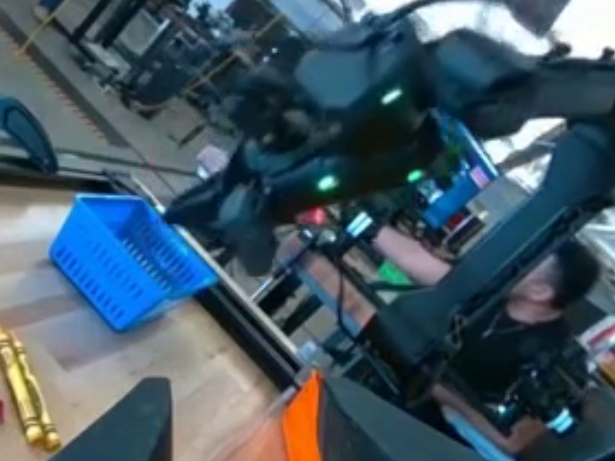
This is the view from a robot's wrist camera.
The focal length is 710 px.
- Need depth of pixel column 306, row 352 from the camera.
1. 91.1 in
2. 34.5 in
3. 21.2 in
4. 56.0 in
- 2
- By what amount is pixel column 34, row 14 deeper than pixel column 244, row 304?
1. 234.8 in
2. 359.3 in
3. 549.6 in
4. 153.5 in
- 4
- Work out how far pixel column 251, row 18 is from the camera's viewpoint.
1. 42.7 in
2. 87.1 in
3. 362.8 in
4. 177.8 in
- 4
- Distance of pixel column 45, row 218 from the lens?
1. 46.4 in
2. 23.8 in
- 2
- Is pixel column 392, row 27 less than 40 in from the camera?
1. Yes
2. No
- 1
